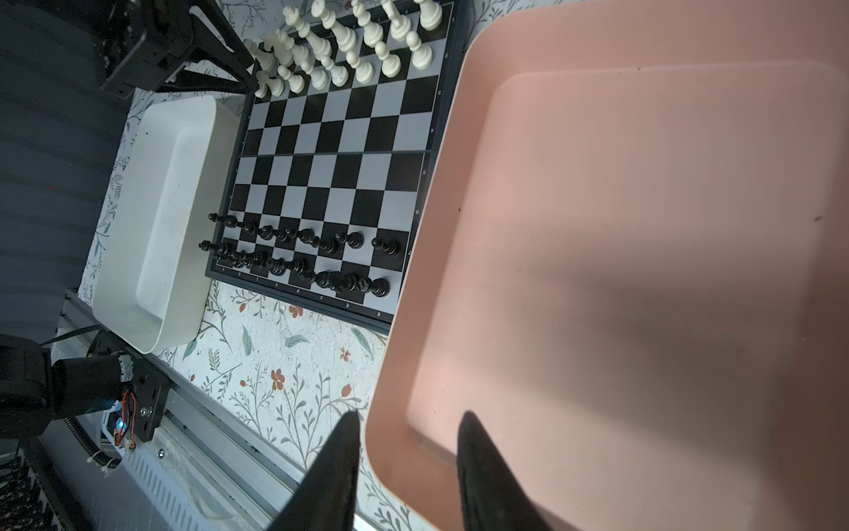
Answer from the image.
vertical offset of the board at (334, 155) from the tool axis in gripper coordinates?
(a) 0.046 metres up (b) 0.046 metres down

(a)

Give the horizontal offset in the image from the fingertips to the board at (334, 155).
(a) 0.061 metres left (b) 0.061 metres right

(a)

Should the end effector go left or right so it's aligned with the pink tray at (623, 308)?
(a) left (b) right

(b)

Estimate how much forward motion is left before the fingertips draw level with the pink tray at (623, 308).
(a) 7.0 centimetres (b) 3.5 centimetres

(a)

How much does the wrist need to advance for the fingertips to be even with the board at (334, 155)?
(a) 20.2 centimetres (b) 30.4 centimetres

(a)

